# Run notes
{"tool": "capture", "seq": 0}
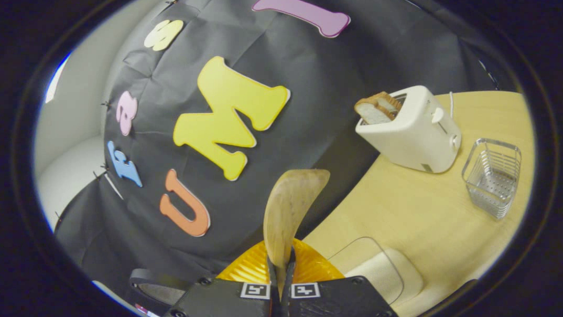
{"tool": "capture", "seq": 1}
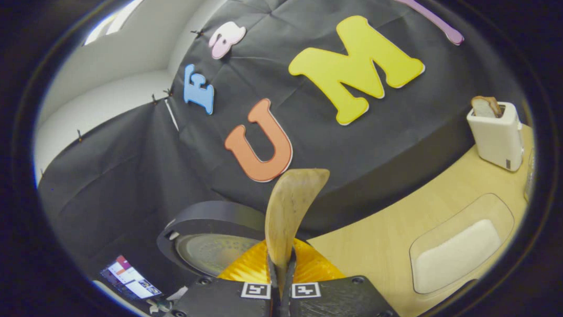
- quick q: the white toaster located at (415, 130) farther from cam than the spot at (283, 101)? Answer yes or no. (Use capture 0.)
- no
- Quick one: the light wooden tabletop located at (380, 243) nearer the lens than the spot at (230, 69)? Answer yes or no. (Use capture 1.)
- yes
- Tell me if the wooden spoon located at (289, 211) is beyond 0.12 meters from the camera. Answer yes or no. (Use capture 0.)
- no
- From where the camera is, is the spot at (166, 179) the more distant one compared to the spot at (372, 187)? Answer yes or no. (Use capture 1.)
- yes
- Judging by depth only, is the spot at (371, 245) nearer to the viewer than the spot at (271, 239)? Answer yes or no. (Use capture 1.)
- no
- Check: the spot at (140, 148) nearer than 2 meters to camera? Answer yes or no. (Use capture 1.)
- yes
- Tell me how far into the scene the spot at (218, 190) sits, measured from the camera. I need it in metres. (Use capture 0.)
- Seen from the camera, the spot at (218, 190) lies at a depth of 0.58 meters.
